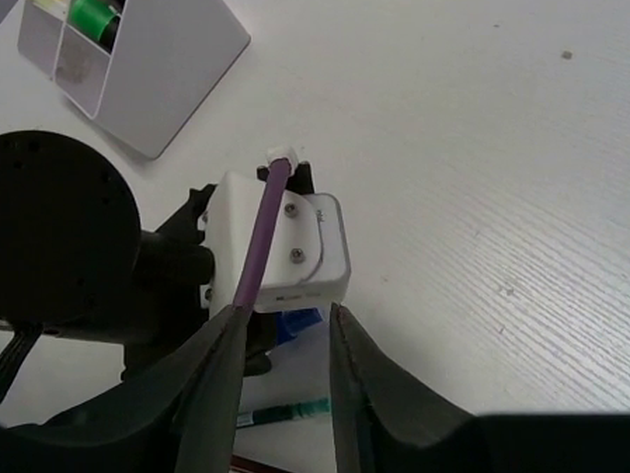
1. Which one is closer up, the point at column 519, row 316 or the point at column 117, row 274?
A: the point at column 519, row 316
B: the point at column 117, row 274
B
2. Which one is closer up, the point at column 361, row 114 or the point at column 300, row 169?
A: the point at column 300, row 169
B: the point at column 361, row 114
A
3. Which one is closer up, the point at column 4, row 223 or the point at column 274, row 191?
A: the point at column 274, row 191
B: the point at column 4, row 223
B
4. How far is the point at column 368, row 271 from me, looking through this camera?
A: 22.1 cm
B: 57.0 cm
C: 91.5 cm
D: 35.5 cm
D
